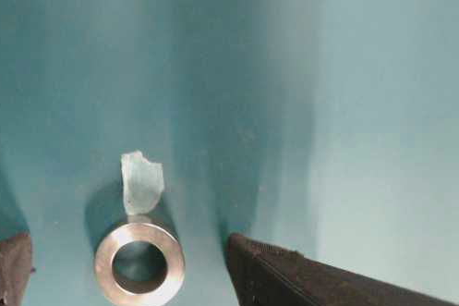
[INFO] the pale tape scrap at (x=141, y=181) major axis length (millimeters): 16
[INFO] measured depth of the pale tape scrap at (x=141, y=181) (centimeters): 15.0
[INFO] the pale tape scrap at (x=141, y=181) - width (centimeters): 1.1
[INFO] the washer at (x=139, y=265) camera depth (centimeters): 15.8
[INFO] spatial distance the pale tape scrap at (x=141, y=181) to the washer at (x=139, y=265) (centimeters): 2.3
